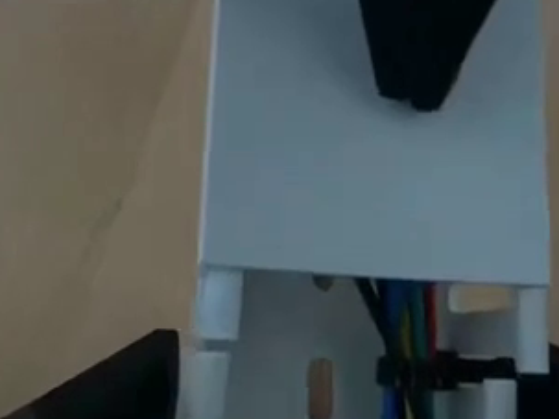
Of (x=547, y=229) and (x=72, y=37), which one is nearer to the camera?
(x=547, y=229)

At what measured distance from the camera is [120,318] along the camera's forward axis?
0.420 ft

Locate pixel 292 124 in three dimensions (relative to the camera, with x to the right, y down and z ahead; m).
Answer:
(0.002, -0.011, 0.082)

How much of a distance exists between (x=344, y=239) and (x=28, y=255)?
79mm

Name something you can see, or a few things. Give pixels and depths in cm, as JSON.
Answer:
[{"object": "smooth lid", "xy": [323, 155], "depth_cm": 8.1}]

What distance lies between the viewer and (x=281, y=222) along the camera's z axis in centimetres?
7.9

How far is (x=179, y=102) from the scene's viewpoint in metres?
0.143

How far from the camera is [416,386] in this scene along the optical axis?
95 mm

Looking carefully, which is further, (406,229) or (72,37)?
(72,37)

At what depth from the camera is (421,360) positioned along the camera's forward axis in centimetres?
9.5

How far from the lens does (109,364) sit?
0.289ft

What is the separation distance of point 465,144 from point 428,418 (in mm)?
45

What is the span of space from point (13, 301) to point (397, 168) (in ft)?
0.285

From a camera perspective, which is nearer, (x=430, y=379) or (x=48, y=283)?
(x=430, y=379)

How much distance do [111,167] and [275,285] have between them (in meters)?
0.051

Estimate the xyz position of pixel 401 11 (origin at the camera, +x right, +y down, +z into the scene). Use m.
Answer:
(0.015, -0.025, 0.077)

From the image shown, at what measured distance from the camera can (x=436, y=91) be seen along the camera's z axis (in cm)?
8.3

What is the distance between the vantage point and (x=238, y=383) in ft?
0.350
